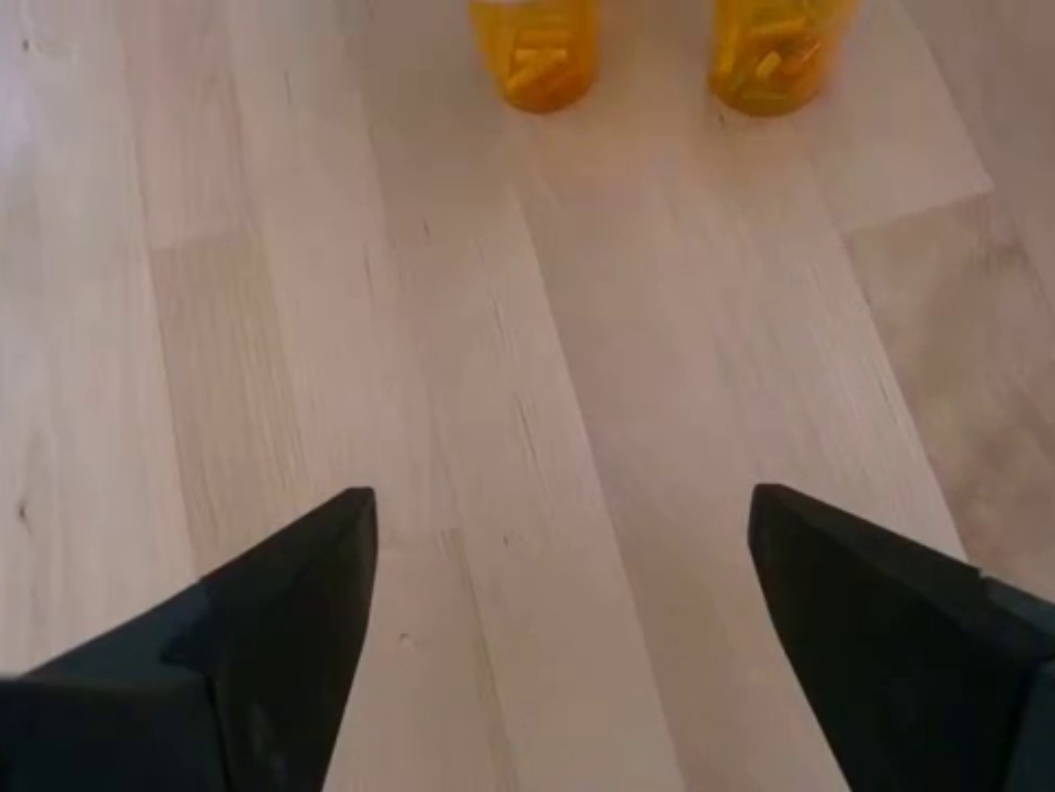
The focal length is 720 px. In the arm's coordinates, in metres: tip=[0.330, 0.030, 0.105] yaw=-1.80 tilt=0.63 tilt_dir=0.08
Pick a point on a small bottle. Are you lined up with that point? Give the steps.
Small bottle: at (535, 31)
Going straight down, the gripper lands at: (614, 545)
Gap right in the image: about -0.016 m
Gap up in the image: about 0.150 m
Image right, in the arm's axes = (cos(yaw), sin(yaw)) = (cos(-1.80), sin(-1.80)) = (-0.227, -0.974)
Image up, in the arm's axes = (-sin(yaw), cos(yaw)) = (0.974, -0.227)
Move = gap right * image right + gap up * image up = -0.016 * (-0.227, -0.974) + 0.150 * (0.974, -0.227) = (0.150, -0.018) m
Goal = tip + move = (0.330, 0.030) + (0.150, -0.018) = (0.480, 0.012) m
Distance to move = sqrt(0.150^2 + (-0.018)^2) = 0.151 m
Lined up (within 0.02 m)? 0.151 >= 0.02, so no
